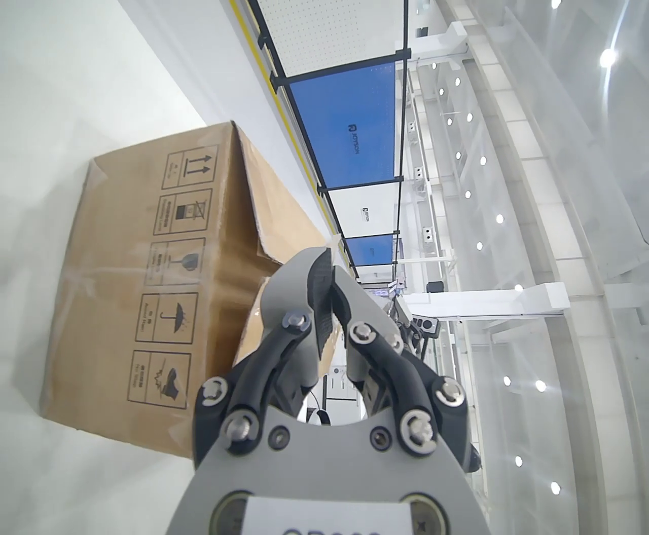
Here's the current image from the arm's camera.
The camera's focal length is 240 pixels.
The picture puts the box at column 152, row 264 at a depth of 17 cm.
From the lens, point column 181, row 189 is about 18 cm away.
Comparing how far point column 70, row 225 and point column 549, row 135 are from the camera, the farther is point column 549, row 135.
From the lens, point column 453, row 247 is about 623 cm away.
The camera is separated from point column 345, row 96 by 218 cm.
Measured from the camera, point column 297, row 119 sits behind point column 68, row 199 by 222 cm.
